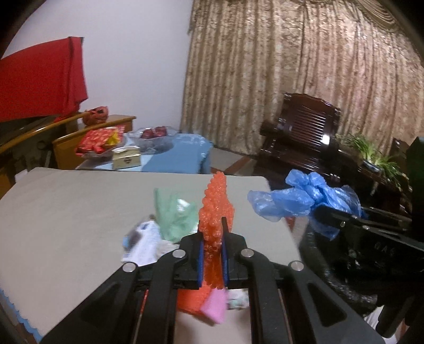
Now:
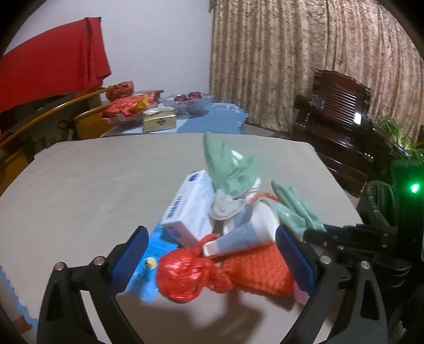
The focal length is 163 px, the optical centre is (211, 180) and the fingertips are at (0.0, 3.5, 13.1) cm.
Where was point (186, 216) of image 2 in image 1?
[136, 258]
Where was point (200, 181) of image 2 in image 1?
[149, 230]
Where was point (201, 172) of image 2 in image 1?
[151, 222]
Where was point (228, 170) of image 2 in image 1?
[171, 220]
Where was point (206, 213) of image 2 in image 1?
[153, 254]
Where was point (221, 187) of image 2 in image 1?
[165, 234]
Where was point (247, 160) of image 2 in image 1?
[191, 207]
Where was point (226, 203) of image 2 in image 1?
[167, 247]
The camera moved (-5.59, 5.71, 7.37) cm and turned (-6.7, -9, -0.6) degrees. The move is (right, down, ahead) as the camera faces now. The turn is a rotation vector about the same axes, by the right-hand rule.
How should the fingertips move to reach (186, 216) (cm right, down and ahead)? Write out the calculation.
Match in image 1: (136, 258)
Lens distortion: too large to triangulate
Depth by eye ~ 17.0 cm
Right of the camera = (x - centre x) * depth / focal length = (186 - 211) * 17.0 / 163 = -2.6 cm
Down from the camera = (y - centre y) * depth / focal length = (216 - 180) * 17.0 / 163 = 3.8 cm
Offset = (right, down, depth) - fingertips = (-2.6, 3.8, 17.0) - (0.0, 3.5, 13.1) = (-2.6, 0.3, 3.9) cm
Would the fingertips close on that exact spot? no
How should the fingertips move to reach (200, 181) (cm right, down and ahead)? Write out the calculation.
Match in image 1: (149, 230)
Lens distortion: too large to triangulate
Depth by eye ~ 22.2 cm
Right of the camera = (x - centre x) * depth / focal length = (200 - 211) * 22.2 / 163 = -1.5 cm
Down from the camera = (y - centre y) * depth / focal length = (181 - 180) * 22.2 / 163 = 0.1 cm
Offset = (right, down, depth) - fingertips = (-1.5, 0.1, 22.2) - (0.0, 3.5, 13.1) = (-1.5, -3.4, 9.1) cm
Would the fingertips close on that exact spot? no
